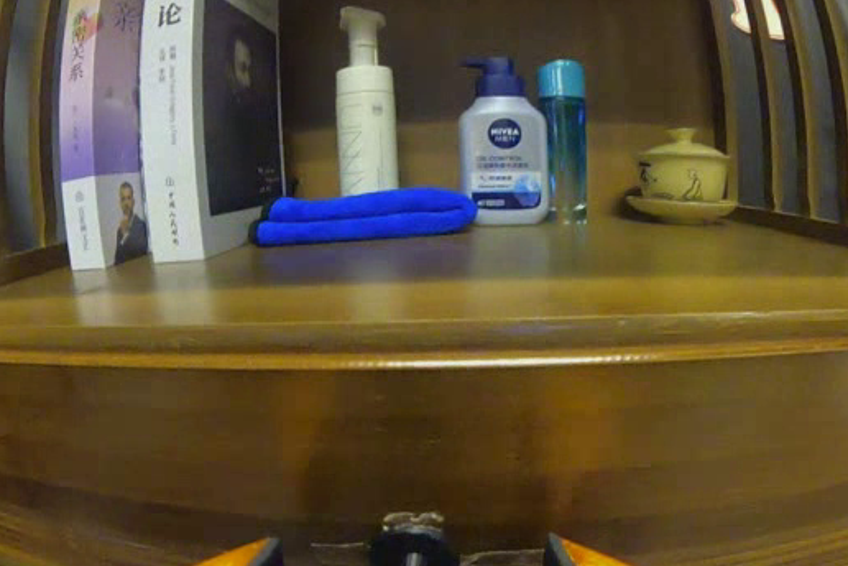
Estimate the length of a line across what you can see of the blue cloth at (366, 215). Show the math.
Real size ≈ 13.1 cm
Edge pixels: (259, 223), (474, 207)
Size in the image = √((474 − 259)² + (223 − 207)²) = 216 px
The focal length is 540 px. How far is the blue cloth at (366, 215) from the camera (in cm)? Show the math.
Depth = focal length × real size / size in the image = 540 × 13.1 / 216 = 32.8 cm
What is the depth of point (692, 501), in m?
0.14
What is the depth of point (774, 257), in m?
0.22
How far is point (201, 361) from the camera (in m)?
0.14
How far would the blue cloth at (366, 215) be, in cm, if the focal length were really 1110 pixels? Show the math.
Depth = focal length × real size / size in the image = 1110 × 13.1 / 216 = 67.3 cm
